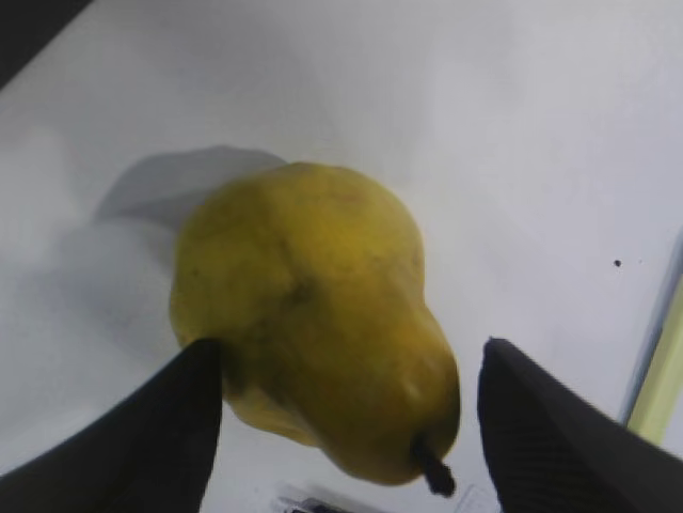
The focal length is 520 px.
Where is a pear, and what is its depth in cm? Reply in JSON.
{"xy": [315, 315], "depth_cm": 10.2}
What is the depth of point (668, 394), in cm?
21.9
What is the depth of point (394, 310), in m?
0.103
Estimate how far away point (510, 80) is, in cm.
18.8
